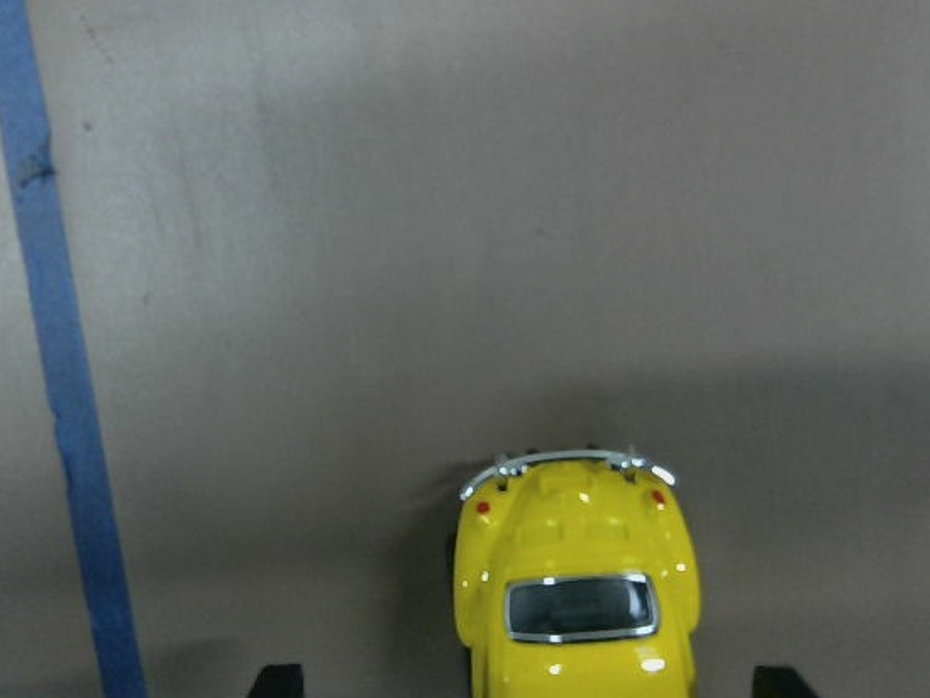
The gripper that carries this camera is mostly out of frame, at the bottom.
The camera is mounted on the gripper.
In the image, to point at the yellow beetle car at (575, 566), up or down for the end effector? Up
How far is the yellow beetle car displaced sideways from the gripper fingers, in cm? Right by 0.8 cm
